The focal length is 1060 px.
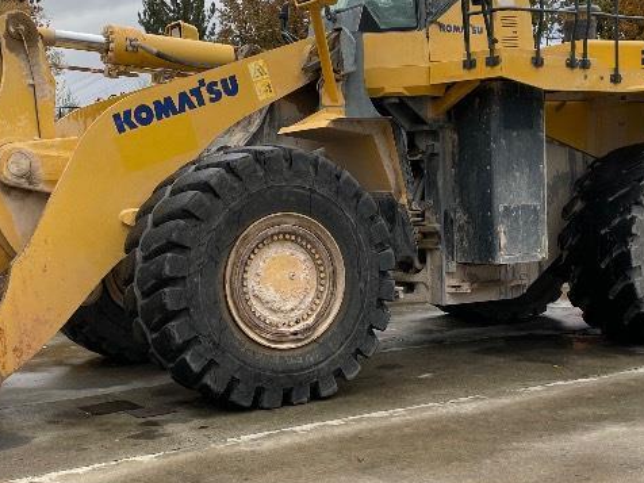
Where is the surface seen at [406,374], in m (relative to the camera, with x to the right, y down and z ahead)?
(0.56, 0.88, 6.98)

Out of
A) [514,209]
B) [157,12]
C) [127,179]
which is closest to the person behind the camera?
[127,179]

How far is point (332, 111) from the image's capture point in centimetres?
650

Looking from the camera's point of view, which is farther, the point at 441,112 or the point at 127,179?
the point at 441,112

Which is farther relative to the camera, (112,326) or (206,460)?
(112,326)

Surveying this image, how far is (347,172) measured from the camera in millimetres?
6396

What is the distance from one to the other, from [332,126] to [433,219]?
1.05 metres

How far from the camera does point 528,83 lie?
21.8 feet

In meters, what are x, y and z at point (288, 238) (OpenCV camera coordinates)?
(-0.19, -0.01, 5.92)

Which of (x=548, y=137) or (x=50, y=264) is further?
(x=548, y=137)

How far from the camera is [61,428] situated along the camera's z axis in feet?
18.7

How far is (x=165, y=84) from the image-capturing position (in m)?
6.00

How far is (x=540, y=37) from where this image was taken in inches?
269

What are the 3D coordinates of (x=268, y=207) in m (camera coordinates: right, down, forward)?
(-0.29, -0.18, 5.78)

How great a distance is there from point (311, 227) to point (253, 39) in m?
29.5

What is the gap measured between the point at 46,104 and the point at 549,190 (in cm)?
358

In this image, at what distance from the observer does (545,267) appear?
7983 mm

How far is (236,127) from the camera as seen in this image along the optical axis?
21.0 feet

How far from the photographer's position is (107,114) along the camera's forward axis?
5.73 metres

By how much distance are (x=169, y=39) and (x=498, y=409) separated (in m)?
3.06

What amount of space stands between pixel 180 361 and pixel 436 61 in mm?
2603

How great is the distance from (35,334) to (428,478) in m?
2.20

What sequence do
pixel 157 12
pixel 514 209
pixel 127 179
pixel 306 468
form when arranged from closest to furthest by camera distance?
pixel 306 468 → pixel 127 179 → pixel 514 209 → pixel 157 12
